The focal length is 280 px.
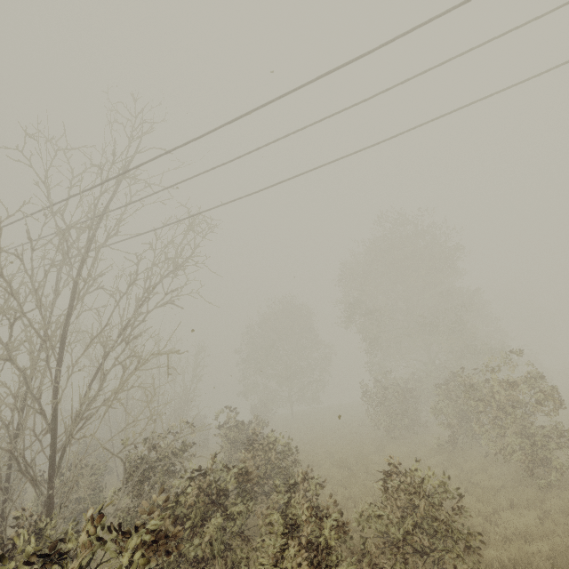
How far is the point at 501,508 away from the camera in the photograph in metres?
8.35

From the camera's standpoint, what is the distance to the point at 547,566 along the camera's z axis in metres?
5.94

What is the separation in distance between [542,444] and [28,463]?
1412cm

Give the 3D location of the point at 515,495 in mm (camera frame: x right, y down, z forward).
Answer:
(7032, 6436, 8672)

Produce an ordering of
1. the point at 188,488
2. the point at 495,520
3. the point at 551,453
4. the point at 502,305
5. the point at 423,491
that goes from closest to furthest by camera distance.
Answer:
the point at 423,491 → the point at 188,488 → the point at 495,520 → the point at 551,453 → the point at 502,305

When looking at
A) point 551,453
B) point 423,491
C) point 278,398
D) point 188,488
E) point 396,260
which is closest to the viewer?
point 423,491

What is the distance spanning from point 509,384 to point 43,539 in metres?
13.3

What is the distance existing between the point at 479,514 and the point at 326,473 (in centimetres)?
691

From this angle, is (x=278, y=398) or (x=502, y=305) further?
(x=502, y=305)

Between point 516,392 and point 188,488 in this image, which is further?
point 516,392

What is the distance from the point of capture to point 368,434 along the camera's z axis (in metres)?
19.2

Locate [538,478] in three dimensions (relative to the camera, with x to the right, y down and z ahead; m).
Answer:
(8.27, 6.33, 9.27)

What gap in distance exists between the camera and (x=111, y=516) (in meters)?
6.93

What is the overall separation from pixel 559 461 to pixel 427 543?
247 inches

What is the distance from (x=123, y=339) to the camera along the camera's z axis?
9.34 metres

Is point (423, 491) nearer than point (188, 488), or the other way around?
point (423, 491)

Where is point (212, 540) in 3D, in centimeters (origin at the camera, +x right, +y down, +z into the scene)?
(-141, 497, 553)

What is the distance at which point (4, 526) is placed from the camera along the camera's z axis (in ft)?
17.3

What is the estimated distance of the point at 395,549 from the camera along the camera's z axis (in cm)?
711

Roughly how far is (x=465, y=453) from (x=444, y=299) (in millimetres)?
14831

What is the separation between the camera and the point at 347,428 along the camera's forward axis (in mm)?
23203
